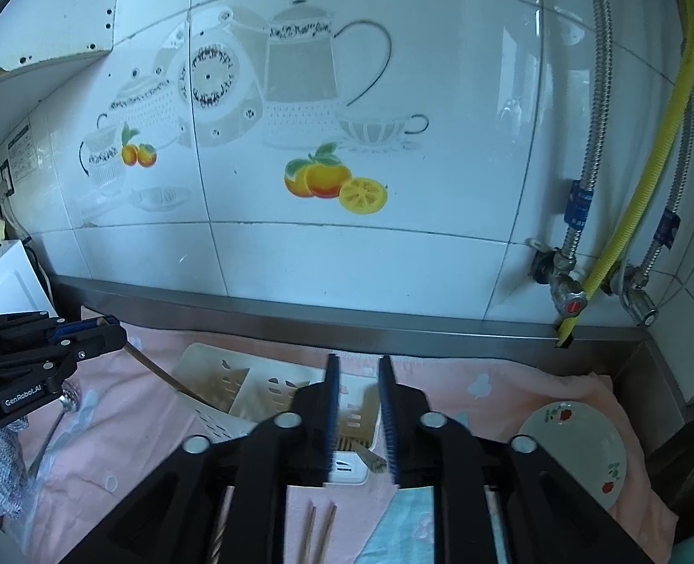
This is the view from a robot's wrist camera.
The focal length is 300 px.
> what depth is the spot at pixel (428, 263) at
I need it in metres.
0.309 m
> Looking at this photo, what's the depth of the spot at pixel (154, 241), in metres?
0.344 m
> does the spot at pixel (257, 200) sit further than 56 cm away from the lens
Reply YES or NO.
NO
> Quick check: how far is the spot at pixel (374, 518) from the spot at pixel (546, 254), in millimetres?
341 mm
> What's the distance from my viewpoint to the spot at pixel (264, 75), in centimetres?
21.6 cm
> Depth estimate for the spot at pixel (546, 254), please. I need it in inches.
10.5 in
